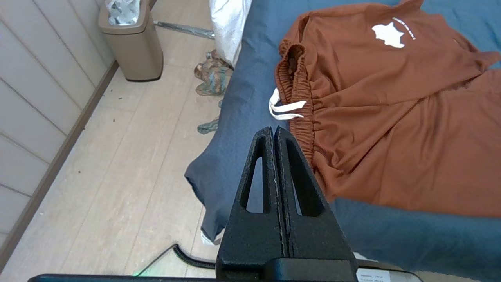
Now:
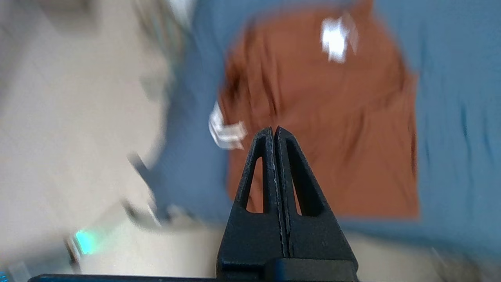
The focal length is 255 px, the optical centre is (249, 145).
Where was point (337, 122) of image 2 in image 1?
[409, 99]
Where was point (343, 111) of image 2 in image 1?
[412, 88]
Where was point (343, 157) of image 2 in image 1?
[422, 135]
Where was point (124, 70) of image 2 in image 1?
[179, 106]
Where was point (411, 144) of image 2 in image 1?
out of view
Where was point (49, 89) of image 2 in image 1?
[114, 124]
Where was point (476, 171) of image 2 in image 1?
out of view
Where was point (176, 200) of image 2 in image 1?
[229, 184]
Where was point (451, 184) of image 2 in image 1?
out of view
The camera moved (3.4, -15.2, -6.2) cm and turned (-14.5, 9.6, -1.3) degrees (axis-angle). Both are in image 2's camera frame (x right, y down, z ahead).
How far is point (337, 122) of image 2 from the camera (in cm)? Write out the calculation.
Same point in image 1: (409, 99)
Lens distortion: small
Corrected for the turn = (409, 99) rotated by (14.5, -9.6, 1.3) degrees = (366, 38)
Disparity in y = 38 - 122 = -84 px
Pixels from centre = 38 - 145 = -107 px
Depth = (focal length * move down - pixels from centre * move ahead) / disparity = (255 * (-15.2) - (-107) * (-6.2)) / (-84) = (-3876 - 663.4) / (-84) = -4539.4 / (-84) = 54.0 cm
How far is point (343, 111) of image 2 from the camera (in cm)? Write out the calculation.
Same point in image 1: (412, 88)
Lens distortion: small
Corrected for the turn = (412, 88) rotated by (14.5, -9.6, 1.3) degrees = (370, 27)
Disparity in y = 27 - 111 = -84 px
Pixels from centre = 27 - 145 = -118 px
Depth = (focal length * move down - pixels from centre * move ahead) / disparity = (255 * (-15.2) - (-118) * (-6.2)) / (-84) = (-3876 - 731.6) / (-84) = -4607.6 / (-84) = 54.9 cm
